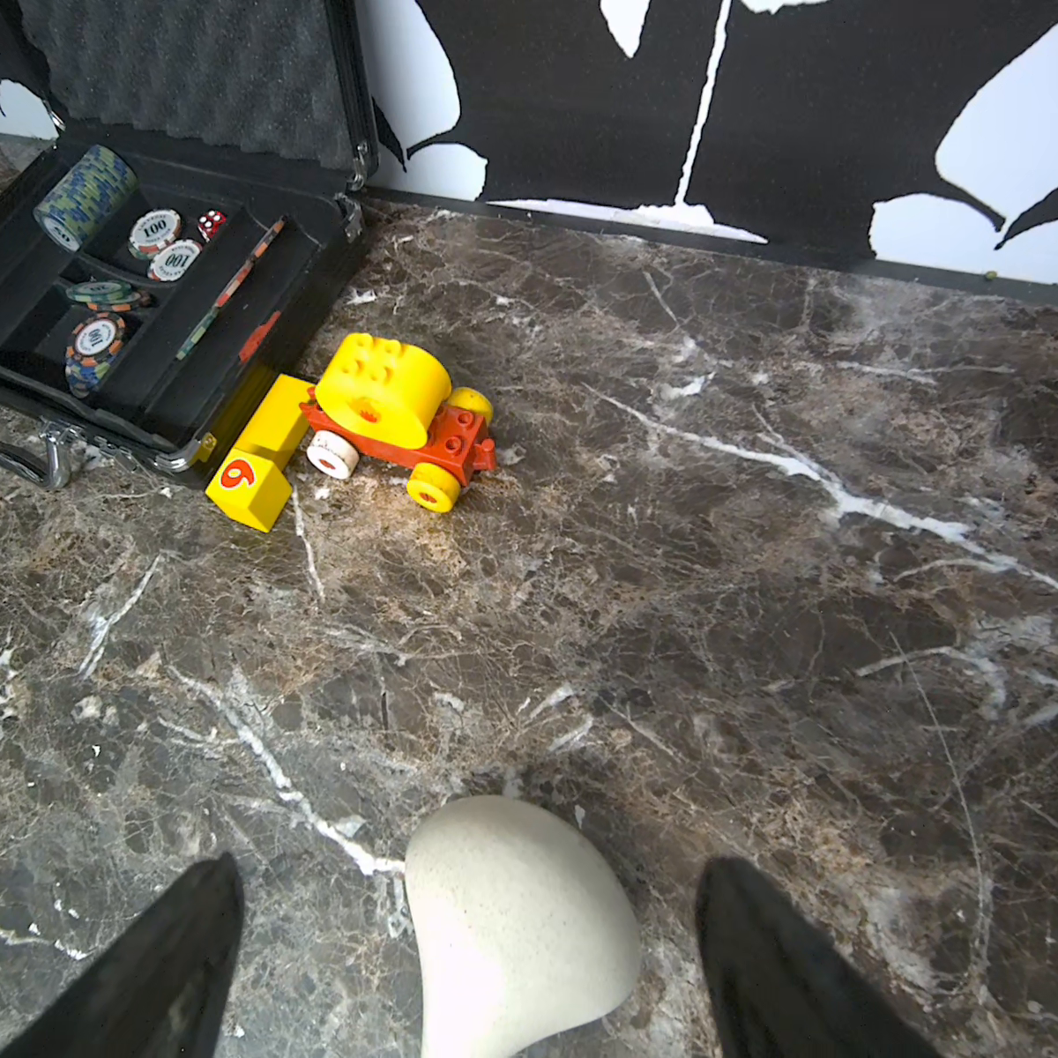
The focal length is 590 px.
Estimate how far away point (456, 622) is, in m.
0.30
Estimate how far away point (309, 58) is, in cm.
34.6
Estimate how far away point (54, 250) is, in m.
0.44
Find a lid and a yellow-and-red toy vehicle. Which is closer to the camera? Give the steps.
Lid: pixel (242, 75), depth ~ 37.6 cm
Yellow-and-red toy vehicle: pixel (383, 409), depth ~ 28.9 cm
Compare the depths: 28.9 < 37.6
Closer to the camera: yellow-and-red toy vehicle
